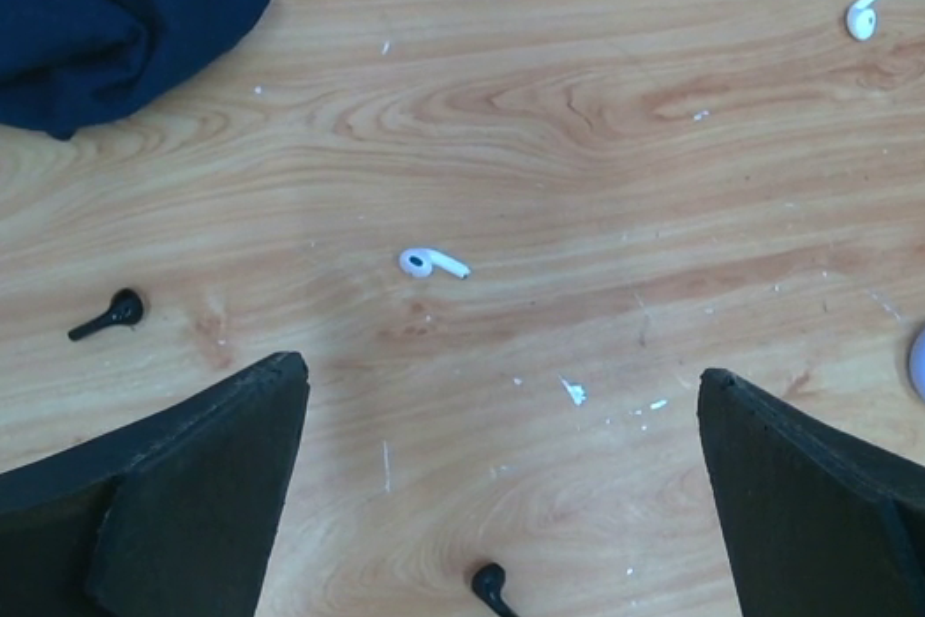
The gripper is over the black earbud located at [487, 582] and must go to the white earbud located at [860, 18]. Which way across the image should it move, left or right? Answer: Right
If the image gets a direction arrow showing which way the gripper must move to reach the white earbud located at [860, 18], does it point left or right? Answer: Right
